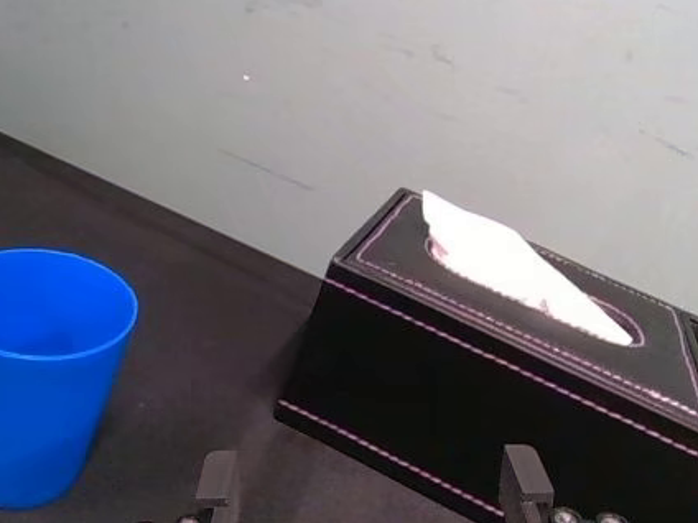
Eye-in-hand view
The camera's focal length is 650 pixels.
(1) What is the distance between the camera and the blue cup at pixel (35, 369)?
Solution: roughly 0.194 m
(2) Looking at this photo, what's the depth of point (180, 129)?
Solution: roughly 0.738 m
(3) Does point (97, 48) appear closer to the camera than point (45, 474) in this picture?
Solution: no
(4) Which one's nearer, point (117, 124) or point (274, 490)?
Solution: point (274, 490)
